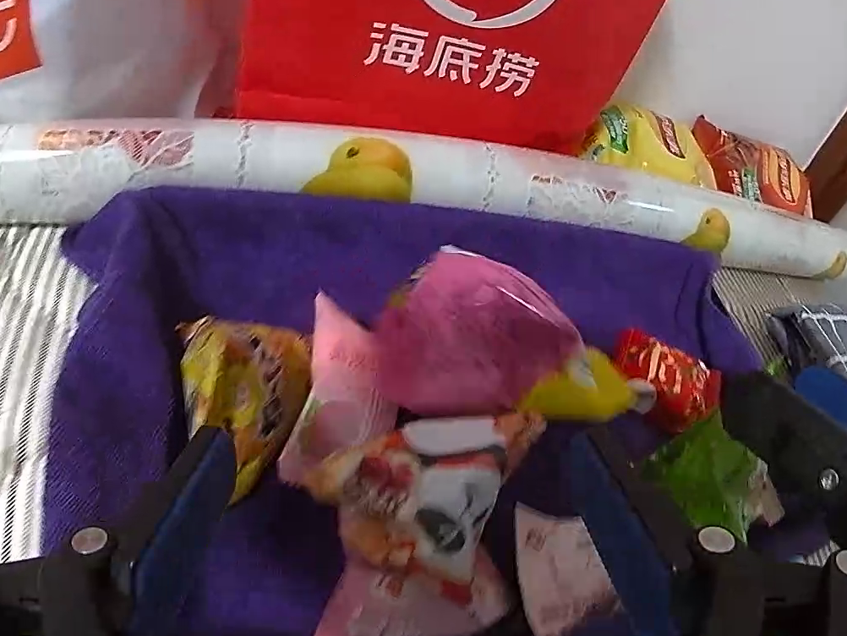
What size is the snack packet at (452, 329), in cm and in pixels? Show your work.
True size ≈ 6.1 cm
Edges: (408, 281), (519, 404)
Size in the image = sqrt((519 - 408)^2 + (404 - 281)^2) = 166 px
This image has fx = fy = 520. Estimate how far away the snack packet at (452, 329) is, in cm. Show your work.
Distance from the camera = focal length * true size / size in the image = 520 * 6.1 / 166 = 19.1 cm
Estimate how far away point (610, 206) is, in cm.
28.4
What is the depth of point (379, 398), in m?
0.168
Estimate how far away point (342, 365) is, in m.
0.177
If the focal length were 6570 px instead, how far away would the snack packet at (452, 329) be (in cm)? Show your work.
Distance from the camera = focal length * true size / size in the image = 6570 * 6.1 / 166 = 241.4 cm
